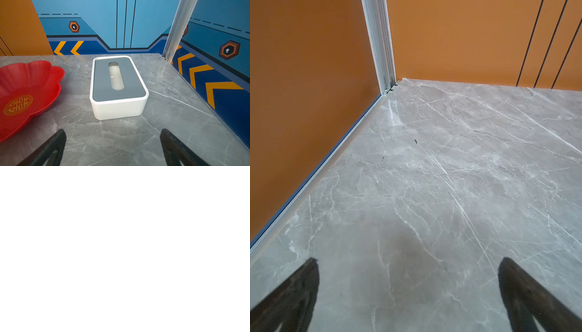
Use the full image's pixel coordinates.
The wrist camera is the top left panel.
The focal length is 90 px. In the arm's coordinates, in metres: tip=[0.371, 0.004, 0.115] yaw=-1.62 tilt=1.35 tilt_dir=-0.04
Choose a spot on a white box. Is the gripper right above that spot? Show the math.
White box: pixel (118, 86)
Spot straight below the gripper: (113, 161)
Offset right in the picture: about 0.011 m
Offset up in the picture: about 0.120 m
Picture right, in the arm's axes = (cos(yaw), sin(yaw)) = (cos(-1.62), sin(-1.62)) = (-0.049, -0.999)
Picture up, in the arm's axes = (-sin(yaw), cos(yaw)) = (0.999, -0.049)
Move = offset right * picture right + offset up * picture up = 0.011 * (-0.049, -0.999) + 0.120 * (0.999, -0.049) = (0.119, -0.017) m
Target = tip + move = (0.371, 0.004) + (0.119, -0.017) = (0.490, -0.013) m
Length of the move = sqrt(0.119^2 + (-0.017)^2) = 0.120 m
Lined up (within 0.02 m)? 0.120 >= 0.02, so no
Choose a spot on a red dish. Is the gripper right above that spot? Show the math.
Red dish: pixel (20, 93)
Spot straight below the gripper: (113, 161)
Offset right in the picture: about -0.270 m
Offset up in the picture: about 0.147 m
Picture right, in the arm's axes = (cos(yaw), sin(yaw)) = (cos(-1.62), sin(-1.62)) = (-0.049, -0.999)
Picture up, in the arm's axes = (-sin(yaw), cos(yaw)) = (0.999, -0.049)
Move = offset right * picture right + offset up * picture up = -0.270 * (-0.049, -0.999) + 0.147 * (0.999, -0.049) = (0.160, 0.263) m
Target = tip + move = (0.371, 0.004) + (0.160, 0.263) = (0.531, 0.267) m
Length of the move = sqrt(0.160^2 + 0.263^2) = 0.308 m
Lined up (within 0.02 m)? 0.308 >= 0.02, so no
